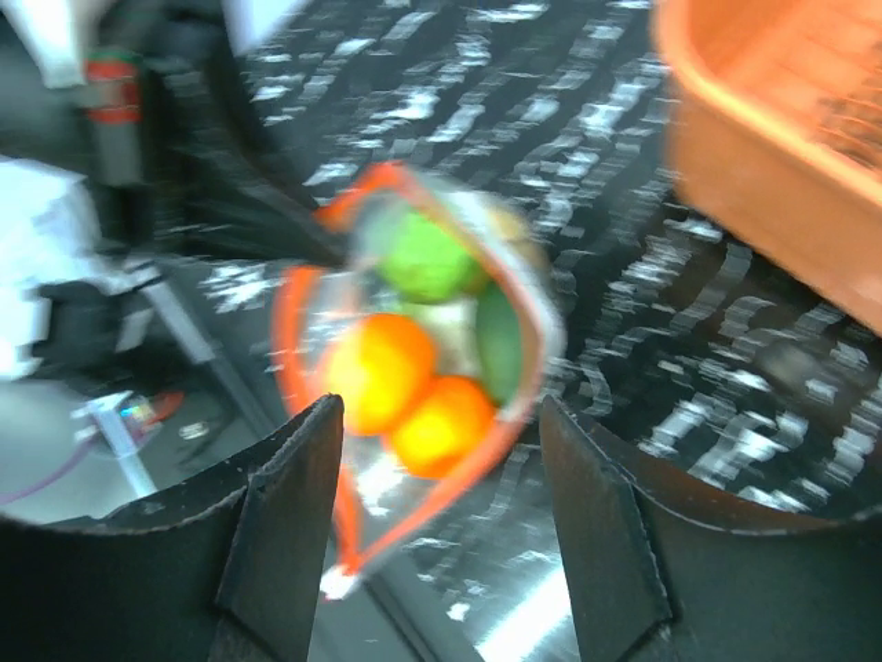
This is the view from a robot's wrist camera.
Operator: Could the fingertips reach the bag seen at (436, 331) only by traveling more than 28 centimeters in a straight line?
[1] No
[2] Yes
Robot: [1] No
Operator: If the bag seen at (436, 331) marks the destination, how far should the orange fruit seen at (451, 419) travel left/right, up/down and forward/back as the camera sees it?
[1] 1.0 centimeters to the left, 5.3 centimeters down and 3.1 centimeters forward
[2] 1.0 centimeters to the left, 5.3 centimeters up and 3.1 centimeters forward
Robot: [2] 1.0 centimeters to the left, 5.3 centimeters up and 3.1 centimeters forward
